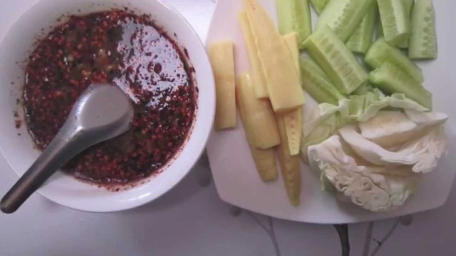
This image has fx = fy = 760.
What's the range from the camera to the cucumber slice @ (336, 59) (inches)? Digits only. 23.8
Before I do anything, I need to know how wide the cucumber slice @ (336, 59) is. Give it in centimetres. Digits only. 2.6
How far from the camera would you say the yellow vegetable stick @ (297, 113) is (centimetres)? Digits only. 59.9
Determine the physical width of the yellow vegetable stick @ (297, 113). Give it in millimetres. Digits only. 15
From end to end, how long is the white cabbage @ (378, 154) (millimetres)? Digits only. 106
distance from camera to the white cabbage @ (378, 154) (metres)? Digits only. 0.582
